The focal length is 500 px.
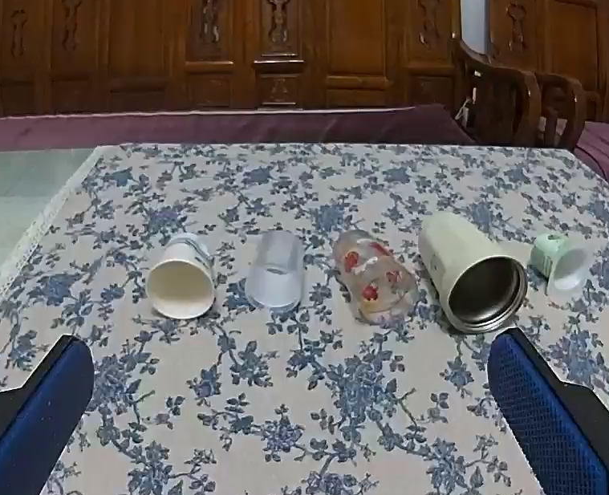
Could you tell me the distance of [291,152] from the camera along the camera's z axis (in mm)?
898

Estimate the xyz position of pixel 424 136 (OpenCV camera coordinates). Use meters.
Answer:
(0.330, -0.300, 1.303)

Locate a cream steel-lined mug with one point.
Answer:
[468,270]

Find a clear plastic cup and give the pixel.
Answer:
[275,270]

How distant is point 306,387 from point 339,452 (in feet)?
0.255

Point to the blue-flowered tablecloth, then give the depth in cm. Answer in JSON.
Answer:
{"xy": [293, 414], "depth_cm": 40.4}

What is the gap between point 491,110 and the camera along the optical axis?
3.935 feet

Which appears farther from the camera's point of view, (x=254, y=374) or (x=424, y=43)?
(x=424, y=43)

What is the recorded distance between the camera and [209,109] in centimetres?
150.8

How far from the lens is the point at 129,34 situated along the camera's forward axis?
56.49 inches

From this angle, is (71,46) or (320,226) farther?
(71,46)

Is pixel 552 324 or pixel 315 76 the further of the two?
pixel 315 76

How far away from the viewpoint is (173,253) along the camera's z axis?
0.490 m

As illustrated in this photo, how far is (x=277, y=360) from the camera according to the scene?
0.458m

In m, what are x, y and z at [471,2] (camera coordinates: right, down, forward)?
(0.580, -0.822, 1.467)

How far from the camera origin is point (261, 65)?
1.477 meters

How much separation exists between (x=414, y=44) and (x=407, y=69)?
87mm

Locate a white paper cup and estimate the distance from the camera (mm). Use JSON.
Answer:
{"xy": [181, 277], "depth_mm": 486}

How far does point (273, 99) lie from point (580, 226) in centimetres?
108.2

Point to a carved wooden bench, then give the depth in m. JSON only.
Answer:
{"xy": [212, 53], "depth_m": 1.465}

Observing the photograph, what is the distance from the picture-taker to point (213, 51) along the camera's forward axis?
146.3 cm

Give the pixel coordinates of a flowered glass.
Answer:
[373, 277]

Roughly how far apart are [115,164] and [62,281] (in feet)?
1.180
